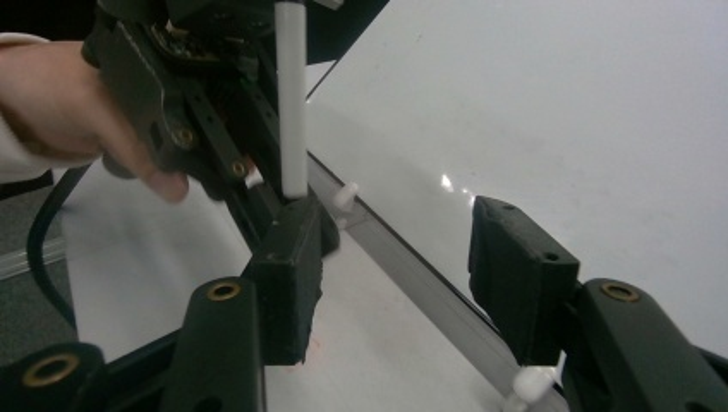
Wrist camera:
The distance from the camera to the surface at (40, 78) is 16.2 cm.
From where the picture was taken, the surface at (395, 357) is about 22.0 cm away.
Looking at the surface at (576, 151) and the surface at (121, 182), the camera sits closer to the surface at (576, 151).
